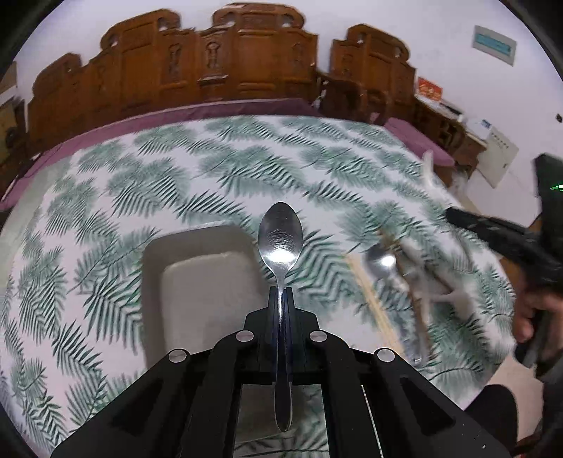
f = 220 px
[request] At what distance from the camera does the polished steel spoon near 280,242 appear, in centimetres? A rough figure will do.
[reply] approx. 14 cm
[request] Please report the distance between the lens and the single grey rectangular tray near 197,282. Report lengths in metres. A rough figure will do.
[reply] approx. 0.24 m
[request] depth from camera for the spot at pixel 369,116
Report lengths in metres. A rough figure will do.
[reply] approx. 0.80 m
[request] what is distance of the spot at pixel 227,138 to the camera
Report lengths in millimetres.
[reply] approx. 469 mm
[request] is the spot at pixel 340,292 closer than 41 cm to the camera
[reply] yes
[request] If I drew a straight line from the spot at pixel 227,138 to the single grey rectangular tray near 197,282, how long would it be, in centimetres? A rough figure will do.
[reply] approx. 37 cm
